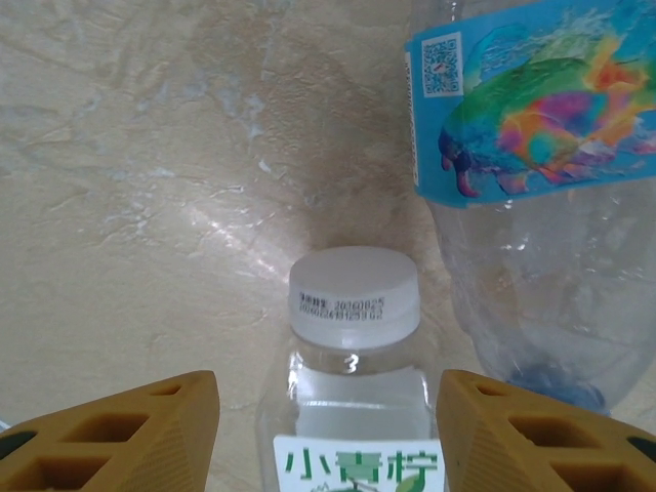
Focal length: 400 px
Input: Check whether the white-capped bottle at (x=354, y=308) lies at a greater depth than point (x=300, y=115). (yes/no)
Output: no
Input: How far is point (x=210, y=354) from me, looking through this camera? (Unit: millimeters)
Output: Somewhere near 167 mm.
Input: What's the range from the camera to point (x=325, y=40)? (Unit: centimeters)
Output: Around 12.6 cm.
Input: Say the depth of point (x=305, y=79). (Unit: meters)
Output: The depth is 0.130 m.
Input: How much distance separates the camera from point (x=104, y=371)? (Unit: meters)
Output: I'd estimate 0.176 m.
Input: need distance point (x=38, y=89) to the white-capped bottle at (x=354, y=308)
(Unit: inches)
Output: Around 5.2 in.
